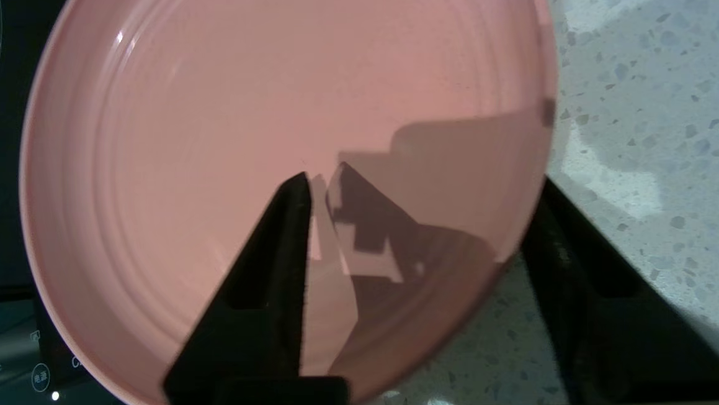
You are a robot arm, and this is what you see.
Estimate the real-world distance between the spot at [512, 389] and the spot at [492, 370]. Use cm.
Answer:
roughly 0.7cm
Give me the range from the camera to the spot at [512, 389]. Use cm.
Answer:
roughly 11.4cm
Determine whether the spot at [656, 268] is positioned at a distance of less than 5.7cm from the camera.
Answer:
no
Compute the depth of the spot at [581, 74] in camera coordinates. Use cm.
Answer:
roughly 11.8cm
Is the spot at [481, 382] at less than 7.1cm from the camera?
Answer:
no
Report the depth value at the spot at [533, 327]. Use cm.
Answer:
roughly 11.4cm
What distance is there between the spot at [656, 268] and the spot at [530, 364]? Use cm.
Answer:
roughly 4.3cm
